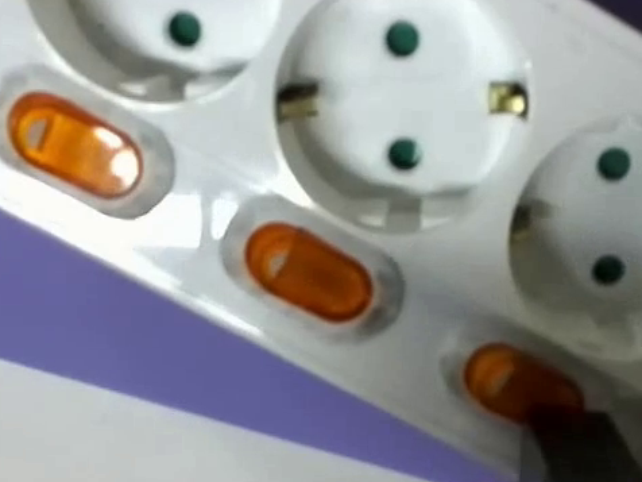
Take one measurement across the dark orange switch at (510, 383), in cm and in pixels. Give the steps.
Physical size ~ 1.7 cm
Opposite edges: (467, 360), (555, 408)
Apparent size = sqrt((555 - 467)**2 + (408 - 360)**2) = 100 px
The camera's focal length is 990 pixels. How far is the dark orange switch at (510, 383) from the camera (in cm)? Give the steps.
Distance = focal length * physical size / apparent size = 990 * 1.7 / 100 = 16.8 cm
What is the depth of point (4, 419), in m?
0.216
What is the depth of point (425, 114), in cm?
16.9
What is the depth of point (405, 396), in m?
0.171
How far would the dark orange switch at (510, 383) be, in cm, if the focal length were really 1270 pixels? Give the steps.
Distance = focal length * physical size / apparent size = 1270 * 1.7 / 100 = 21.6 cm
